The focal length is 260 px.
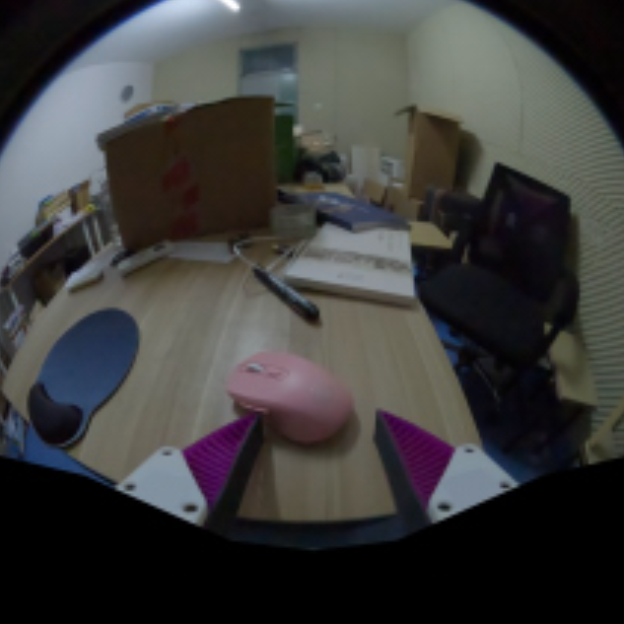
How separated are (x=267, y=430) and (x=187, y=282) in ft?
0.95

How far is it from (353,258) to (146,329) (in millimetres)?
319

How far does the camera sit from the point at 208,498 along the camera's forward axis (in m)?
0.07

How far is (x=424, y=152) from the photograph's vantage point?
1.56 metres

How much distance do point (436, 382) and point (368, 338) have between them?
0.292 ft

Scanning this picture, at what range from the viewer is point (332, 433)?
0.596 feet

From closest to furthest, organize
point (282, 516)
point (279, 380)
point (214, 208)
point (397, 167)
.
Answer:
1. point (282, 516)
2. point (279, 380)
3. point (214, 208)
4. point (397, 167)

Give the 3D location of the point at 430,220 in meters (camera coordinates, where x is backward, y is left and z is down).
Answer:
(-1.570, -0.811, -0.634)

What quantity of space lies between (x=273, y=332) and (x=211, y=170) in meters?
0.40

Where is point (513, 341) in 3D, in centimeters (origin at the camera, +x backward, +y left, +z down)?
(-63.3, -64.1, 9.2)

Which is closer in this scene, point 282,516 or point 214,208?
point 282,516

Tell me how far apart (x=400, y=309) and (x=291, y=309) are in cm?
14.0

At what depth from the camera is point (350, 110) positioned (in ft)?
8.88

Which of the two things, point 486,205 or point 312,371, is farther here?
point 486,205

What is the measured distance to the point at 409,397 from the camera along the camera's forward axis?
0.22 metres

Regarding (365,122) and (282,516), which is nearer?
(282,516)

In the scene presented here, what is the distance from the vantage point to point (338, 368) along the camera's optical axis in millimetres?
247

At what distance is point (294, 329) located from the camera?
0.29 m

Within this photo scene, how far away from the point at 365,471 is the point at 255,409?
0.319ft

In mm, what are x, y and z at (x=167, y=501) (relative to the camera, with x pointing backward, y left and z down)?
(-61, 52, 67)

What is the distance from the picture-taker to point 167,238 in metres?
0.53

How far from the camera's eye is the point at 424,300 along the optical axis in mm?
843

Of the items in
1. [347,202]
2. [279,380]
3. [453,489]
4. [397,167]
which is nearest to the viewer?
[453,489]
